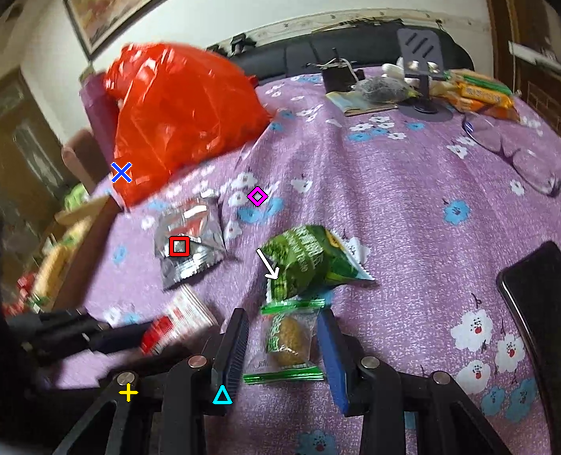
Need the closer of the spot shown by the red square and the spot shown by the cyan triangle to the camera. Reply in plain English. Going with the spot shown by the cyan triangle.
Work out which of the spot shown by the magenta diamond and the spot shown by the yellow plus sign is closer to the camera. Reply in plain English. It's the spot shown by the yellow plus sign.
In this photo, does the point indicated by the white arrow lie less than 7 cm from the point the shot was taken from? nope
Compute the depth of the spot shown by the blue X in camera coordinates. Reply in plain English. I'd estimate 28.7 cm.
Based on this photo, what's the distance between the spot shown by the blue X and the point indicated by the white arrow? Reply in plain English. Roughly 29.4 cm.
